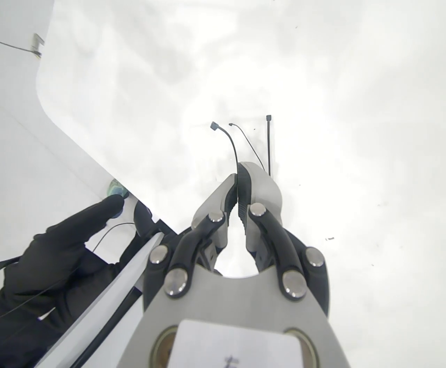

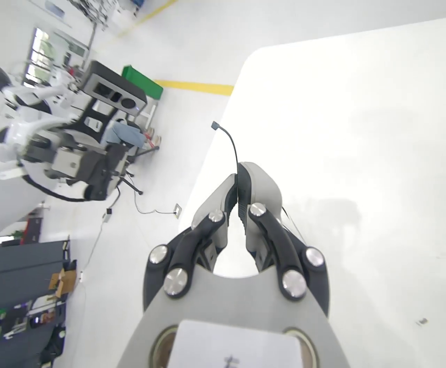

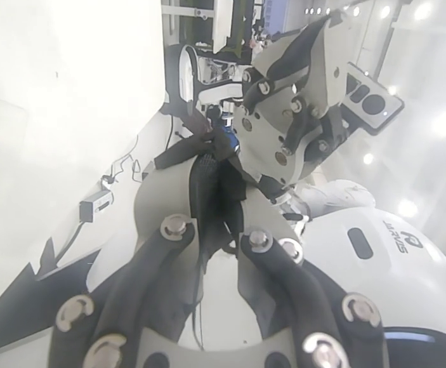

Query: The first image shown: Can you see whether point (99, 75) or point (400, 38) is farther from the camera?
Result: Point (99, 75) is farther.
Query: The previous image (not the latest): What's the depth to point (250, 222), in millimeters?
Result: Looks like 84mm.
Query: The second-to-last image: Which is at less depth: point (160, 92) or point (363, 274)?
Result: Point (363, 274) is closer.
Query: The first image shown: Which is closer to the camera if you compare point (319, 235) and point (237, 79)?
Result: It's point (237, 79).
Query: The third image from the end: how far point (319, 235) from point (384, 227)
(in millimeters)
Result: My estimate is 81mm.
